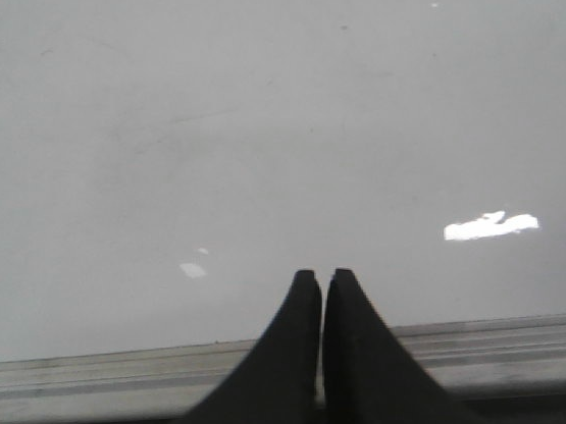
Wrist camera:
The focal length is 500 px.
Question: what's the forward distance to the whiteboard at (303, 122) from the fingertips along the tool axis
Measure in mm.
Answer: Projected onto the approach axis, the distance from the fingertips to the whiteboard at (303, 122) comes to 65mm.

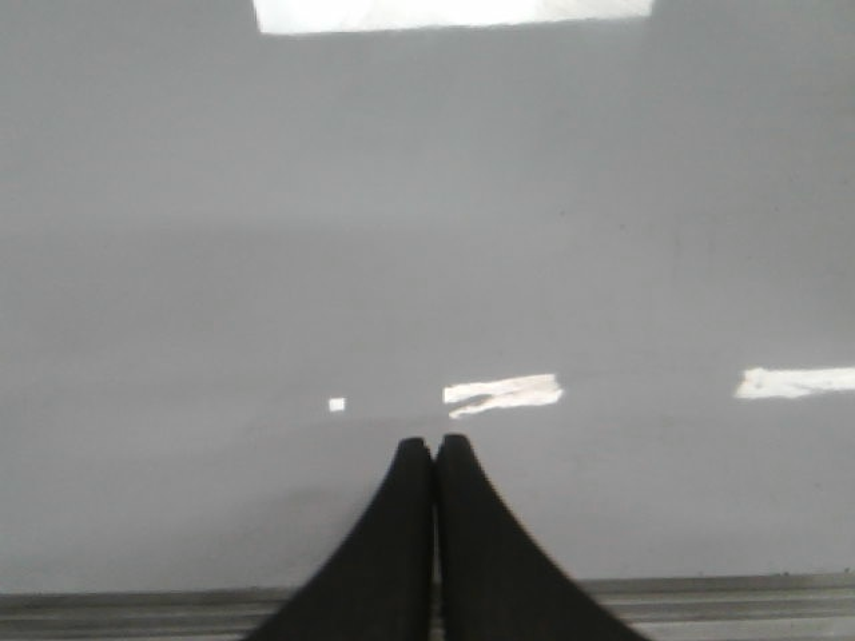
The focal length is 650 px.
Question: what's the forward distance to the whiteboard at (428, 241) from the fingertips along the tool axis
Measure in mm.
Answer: Projected onto the approach axis, the distance from the fingertips to the whiteboard at (428, 241) comes to 48mm.

